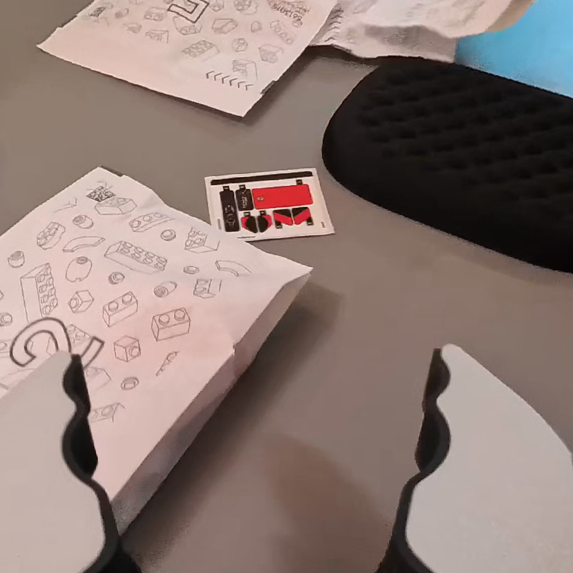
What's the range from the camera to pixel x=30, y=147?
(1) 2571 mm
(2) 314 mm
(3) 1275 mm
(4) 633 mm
(2) 314 mm
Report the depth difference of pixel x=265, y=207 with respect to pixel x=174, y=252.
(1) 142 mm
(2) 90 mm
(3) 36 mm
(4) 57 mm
(4) 57 mm
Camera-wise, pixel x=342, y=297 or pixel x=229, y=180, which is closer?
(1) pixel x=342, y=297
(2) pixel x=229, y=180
(1) pixel x=342, y=297
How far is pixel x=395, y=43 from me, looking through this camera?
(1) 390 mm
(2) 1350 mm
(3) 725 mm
(1) 390 mm
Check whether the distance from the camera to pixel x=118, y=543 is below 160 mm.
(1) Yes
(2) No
(1) Yes
